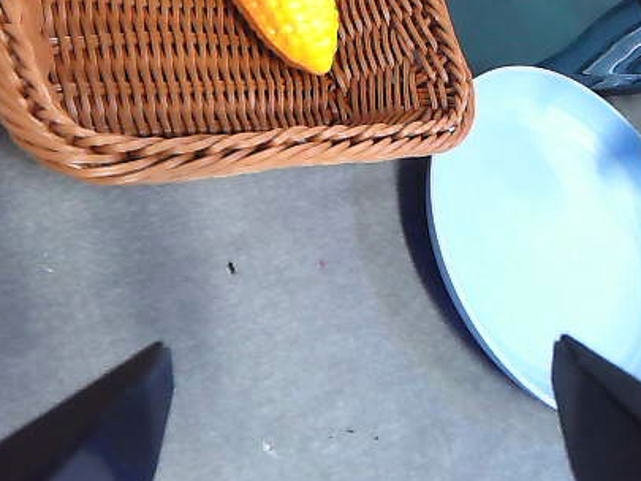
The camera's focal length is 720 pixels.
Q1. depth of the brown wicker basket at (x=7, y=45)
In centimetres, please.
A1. 22.2

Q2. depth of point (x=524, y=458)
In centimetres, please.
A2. 34.7

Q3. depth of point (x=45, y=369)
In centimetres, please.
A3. 26.2

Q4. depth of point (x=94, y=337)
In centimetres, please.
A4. 27.3

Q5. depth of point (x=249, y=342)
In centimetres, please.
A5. 30.0

